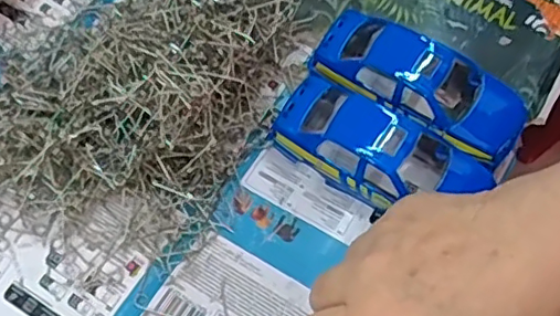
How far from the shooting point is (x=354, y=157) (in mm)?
346

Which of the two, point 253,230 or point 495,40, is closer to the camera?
point 253,230

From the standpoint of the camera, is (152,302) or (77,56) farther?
(77,56)

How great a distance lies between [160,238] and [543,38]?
279 mm

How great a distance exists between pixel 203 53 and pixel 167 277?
0.123m

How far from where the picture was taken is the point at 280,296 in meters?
0.347

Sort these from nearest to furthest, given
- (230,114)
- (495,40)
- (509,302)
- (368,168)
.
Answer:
(509,302) < (368,168) < (230,114) < (495,40)

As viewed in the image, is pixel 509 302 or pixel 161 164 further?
pixel 161 164

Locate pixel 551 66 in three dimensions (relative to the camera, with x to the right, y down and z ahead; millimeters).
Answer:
(177, -59, 414)

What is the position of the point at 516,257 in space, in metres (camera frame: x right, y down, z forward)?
(0.085, 0.036, 0.227)

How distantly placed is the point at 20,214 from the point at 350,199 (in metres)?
0.187

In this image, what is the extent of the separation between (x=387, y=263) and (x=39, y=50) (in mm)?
275

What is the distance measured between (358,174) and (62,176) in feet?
0.540

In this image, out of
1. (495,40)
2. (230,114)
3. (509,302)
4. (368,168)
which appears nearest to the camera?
(509,302)

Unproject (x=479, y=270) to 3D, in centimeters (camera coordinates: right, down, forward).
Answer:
(7.3, 4.1, 23.0)

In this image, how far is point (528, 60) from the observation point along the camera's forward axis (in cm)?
41.4

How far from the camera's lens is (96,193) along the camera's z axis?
36.8 centimetres

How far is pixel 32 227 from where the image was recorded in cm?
36.6

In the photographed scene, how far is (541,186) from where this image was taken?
24.0cm

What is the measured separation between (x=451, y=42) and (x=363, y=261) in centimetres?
21.5

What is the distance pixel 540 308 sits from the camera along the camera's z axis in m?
0.223

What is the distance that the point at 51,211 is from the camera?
0.368m

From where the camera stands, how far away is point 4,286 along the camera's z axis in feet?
1.162
